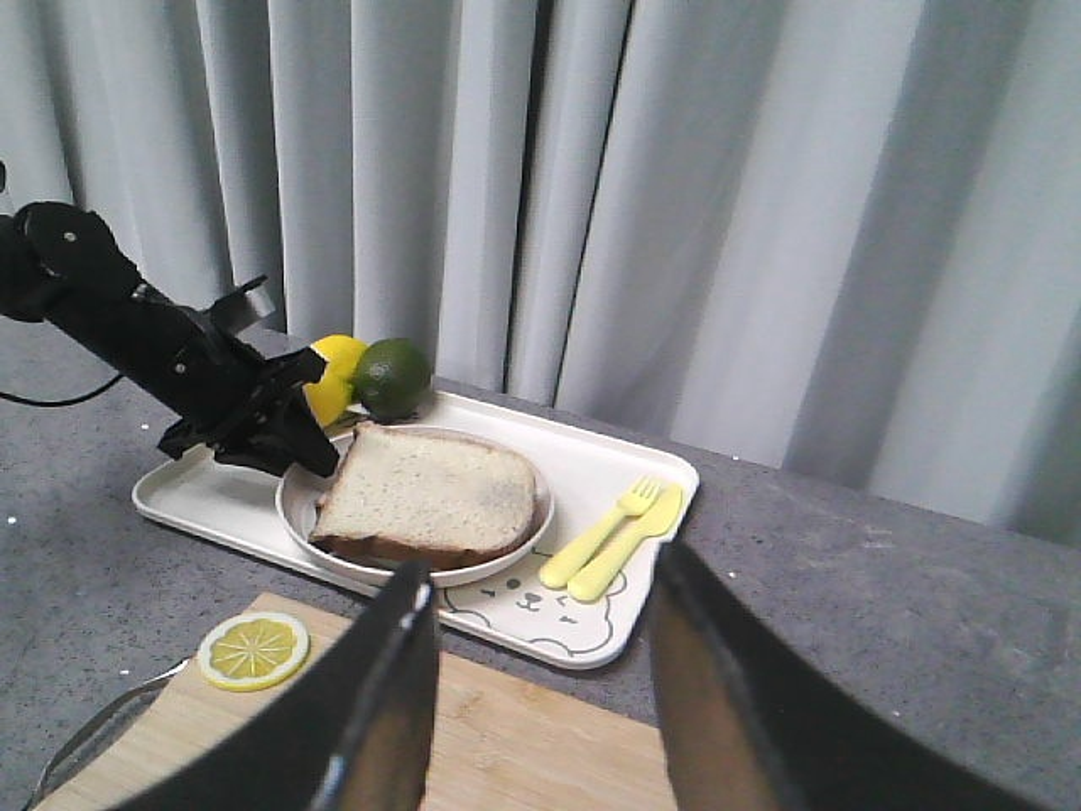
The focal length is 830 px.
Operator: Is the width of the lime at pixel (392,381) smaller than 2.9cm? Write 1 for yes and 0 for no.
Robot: 0
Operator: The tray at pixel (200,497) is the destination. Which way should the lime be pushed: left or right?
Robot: left
